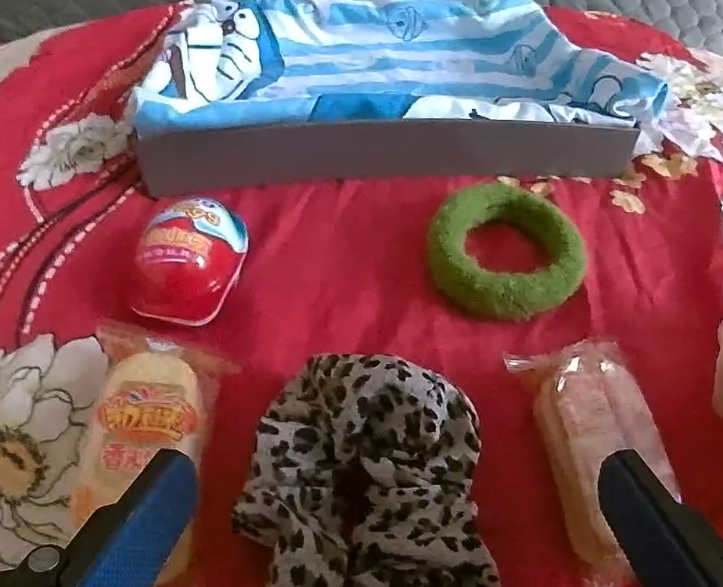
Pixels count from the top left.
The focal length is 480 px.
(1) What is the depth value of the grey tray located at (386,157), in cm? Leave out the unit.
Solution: 25.7
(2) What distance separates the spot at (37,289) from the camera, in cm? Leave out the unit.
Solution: 20.4
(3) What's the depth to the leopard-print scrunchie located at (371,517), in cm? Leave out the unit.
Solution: 13.2
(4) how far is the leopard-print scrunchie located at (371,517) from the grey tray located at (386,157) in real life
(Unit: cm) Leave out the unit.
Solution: 18.8
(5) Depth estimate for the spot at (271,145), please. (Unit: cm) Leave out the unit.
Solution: 24.3
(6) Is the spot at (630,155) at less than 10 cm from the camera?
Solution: No
